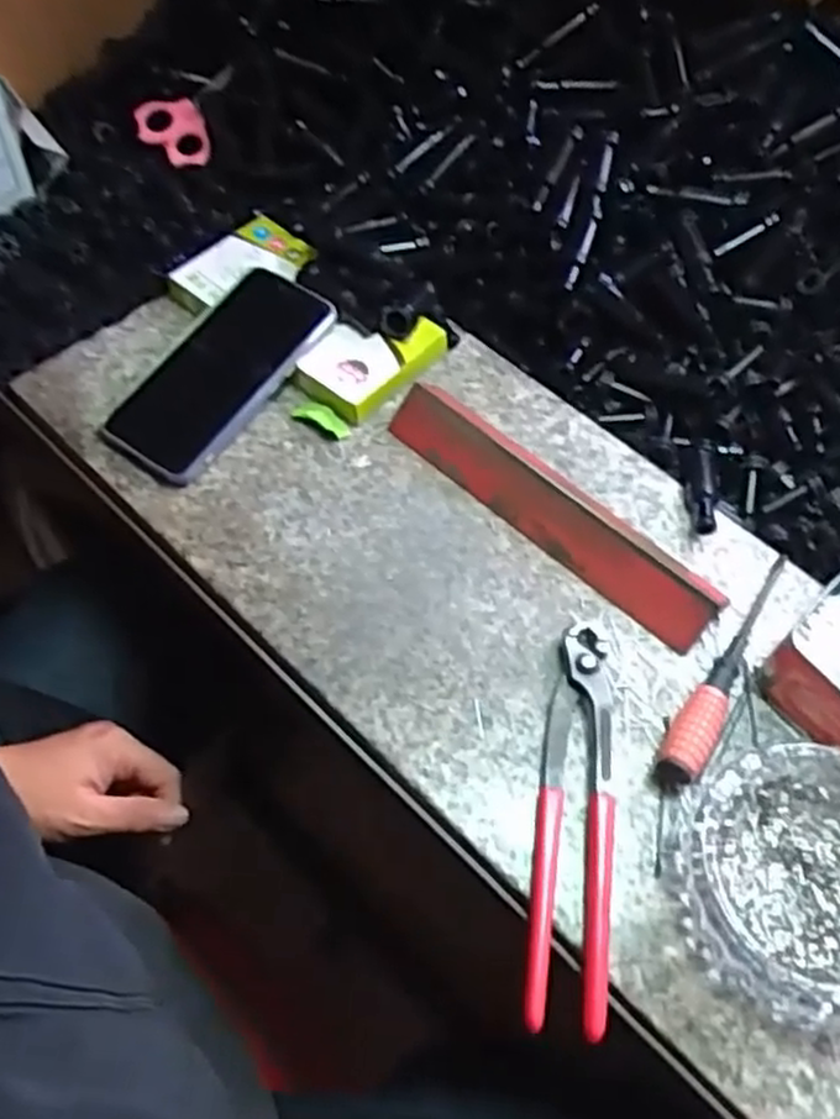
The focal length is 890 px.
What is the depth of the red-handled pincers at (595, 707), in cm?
44.0
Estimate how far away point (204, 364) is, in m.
0.571
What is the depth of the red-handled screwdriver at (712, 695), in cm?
48.5
